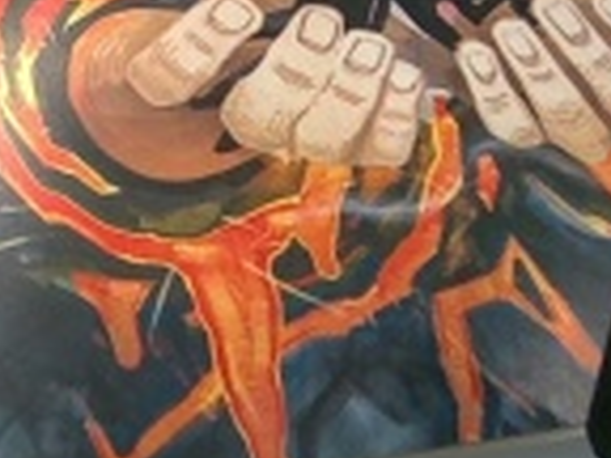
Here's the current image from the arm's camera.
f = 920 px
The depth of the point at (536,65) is 4.5 inches.
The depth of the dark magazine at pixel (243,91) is 3.9 inches.
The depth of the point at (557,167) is 4.3 inches.
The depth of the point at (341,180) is 3.8 inches.
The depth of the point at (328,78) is 4.1 inches.
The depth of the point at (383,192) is 3.9 inches.
